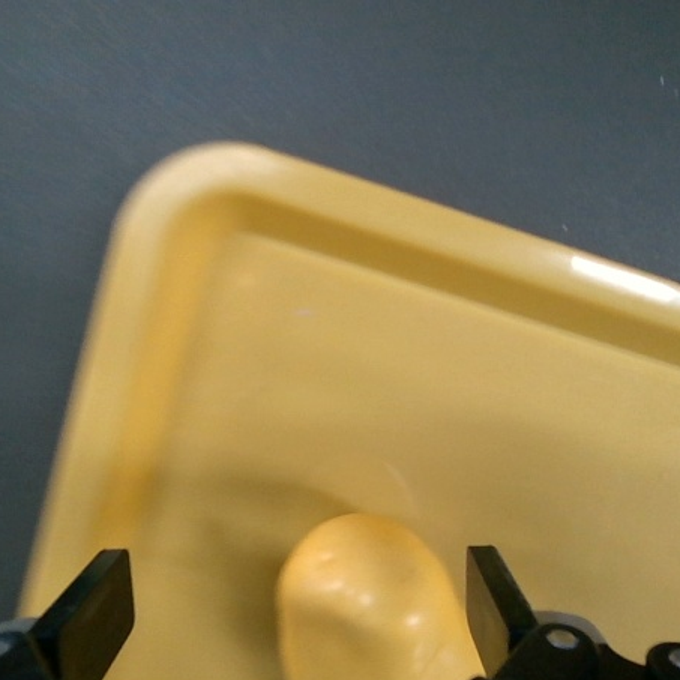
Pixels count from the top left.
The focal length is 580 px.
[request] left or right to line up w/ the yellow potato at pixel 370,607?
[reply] right
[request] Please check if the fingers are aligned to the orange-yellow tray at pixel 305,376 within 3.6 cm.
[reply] no
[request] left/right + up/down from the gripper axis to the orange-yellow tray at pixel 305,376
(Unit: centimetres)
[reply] 0.1 cm to the left; 5.5 cm up
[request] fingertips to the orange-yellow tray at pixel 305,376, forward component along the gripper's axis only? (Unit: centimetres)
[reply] approximately 5.0 cm
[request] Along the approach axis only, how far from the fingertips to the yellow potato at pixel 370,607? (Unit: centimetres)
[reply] approximately 1.0 cm
